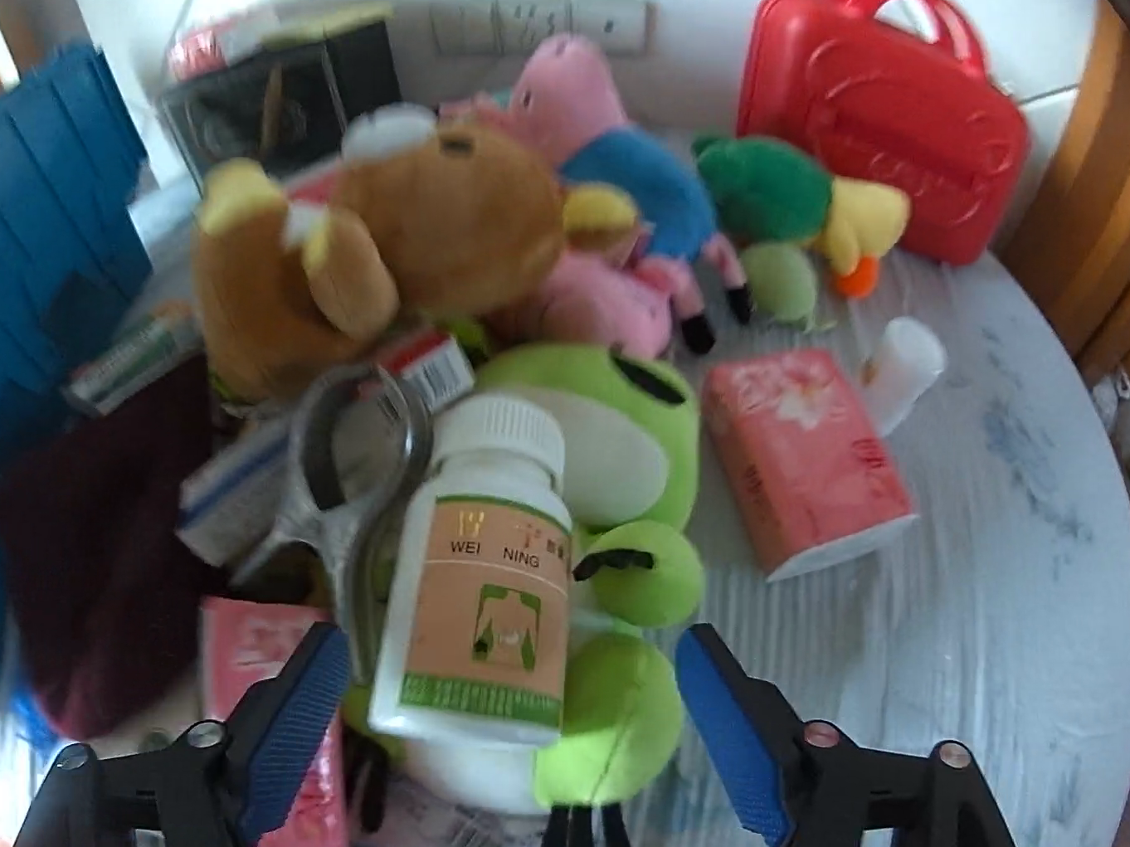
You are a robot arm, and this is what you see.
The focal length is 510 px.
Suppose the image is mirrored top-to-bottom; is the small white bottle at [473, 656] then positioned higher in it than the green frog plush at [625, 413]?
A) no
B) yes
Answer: B)
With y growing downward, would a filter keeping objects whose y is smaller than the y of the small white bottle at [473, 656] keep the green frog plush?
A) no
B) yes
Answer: B)
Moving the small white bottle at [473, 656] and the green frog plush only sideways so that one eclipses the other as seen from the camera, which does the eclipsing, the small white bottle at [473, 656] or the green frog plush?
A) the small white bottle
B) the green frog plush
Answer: A)
